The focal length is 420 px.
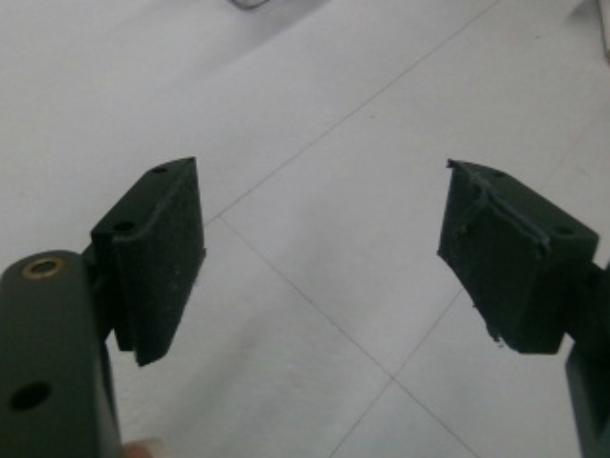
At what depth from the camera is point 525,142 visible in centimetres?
21.2

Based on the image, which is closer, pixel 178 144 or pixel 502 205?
pixel 502 205

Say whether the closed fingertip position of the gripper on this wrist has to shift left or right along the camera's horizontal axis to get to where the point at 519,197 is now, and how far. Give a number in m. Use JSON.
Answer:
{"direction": "right", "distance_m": 0.044}

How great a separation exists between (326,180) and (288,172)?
0.058ft

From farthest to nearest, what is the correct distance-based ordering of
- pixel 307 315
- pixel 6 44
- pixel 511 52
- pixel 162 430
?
1. pixel 511 52
2. pixel 6 44
3. pixel 307 315
4. pixel 162 430

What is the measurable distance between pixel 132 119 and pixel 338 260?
0.389 ft

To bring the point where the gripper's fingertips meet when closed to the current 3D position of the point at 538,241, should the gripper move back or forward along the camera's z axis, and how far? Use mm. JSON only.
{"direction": "back", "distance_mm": 31}

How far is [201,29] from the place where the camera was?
23.2 cm

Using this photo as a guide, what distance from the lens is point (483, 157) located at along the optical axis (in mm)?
203

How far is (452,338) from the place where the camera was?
15.7 centimetres

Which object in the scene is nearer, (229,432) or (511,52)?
(229,432)

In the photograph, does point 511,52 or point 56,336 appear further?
point 511,52

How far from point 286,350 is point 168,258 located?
0.239 feet

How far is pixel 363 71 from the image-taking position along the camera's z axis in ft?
0.74

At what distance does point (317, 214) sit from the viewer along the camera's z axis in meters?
0.18

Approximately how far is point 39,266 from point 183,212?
1.32 inches

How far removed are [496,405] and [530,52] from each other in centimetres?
20.9

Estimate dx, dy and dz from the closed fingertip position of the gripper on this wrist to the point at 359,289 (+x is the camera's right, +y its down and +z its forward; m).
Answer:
(0.019, 0.028, 0.055)

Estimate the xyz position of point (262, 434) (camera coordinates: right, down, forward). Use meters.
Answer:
(-0.014, 0.067, 0.134)

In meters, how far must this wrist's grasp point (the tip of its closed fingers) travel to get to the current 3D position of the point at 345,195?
0.08

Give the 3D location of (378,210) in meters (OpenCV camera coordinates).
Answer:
(0.032, -0.008, 0.182)

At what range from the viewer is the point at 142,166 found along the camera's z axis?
0.18m

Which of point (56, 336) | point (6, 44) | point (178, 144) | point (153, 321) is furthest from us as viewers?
point (6, 44)

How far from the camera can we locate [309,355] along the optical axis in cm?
14.8

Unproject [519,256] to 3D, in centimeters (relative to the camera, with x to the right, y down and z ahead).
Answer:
(4.2, 0.5, 8.1)

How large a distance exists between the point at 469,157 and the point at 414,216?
1.89 inches

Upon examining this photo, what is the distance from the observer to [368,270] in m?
0.17
